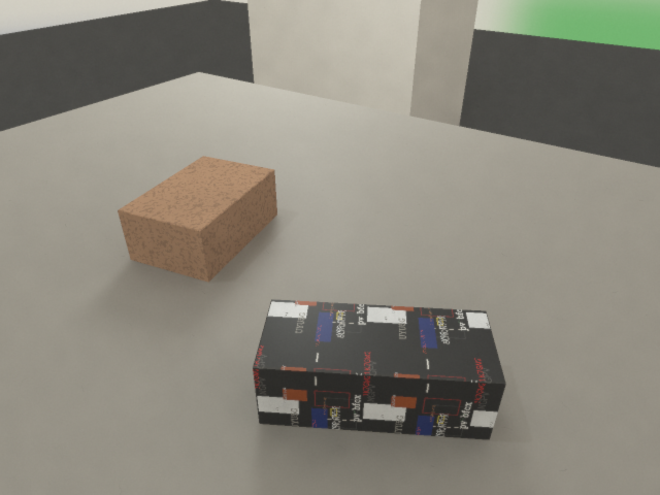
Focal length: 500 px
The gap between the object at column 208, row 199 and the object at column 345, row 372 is 10.7cm.
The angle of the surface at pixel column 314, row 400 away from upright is 0°.
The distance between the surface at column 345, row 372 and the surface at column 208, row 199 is 23.4cm.
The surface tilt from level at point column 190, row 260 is 90°.
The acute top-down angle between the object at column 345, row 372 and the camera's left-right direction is 5°.
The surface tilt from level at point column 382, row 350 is 0°.
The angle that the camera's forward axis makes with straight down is 56°.
